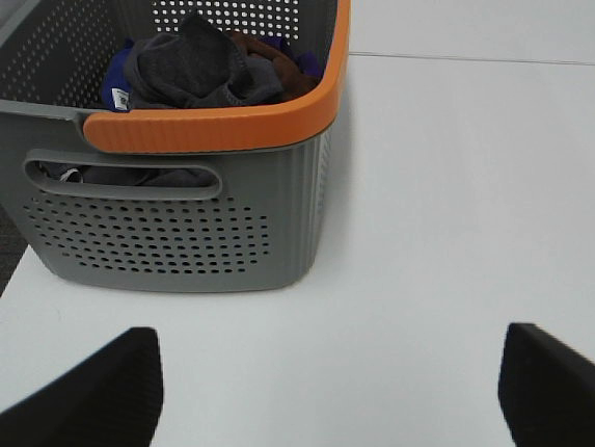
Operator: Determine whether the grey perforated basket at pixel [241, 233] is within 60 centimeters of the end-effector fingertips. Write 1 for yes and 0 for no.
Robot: 1
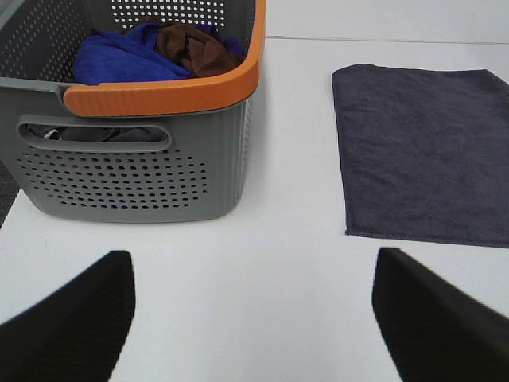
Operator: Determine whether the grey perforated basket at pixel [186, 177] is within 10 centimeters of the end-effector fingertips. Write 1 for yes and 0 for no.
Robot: 0
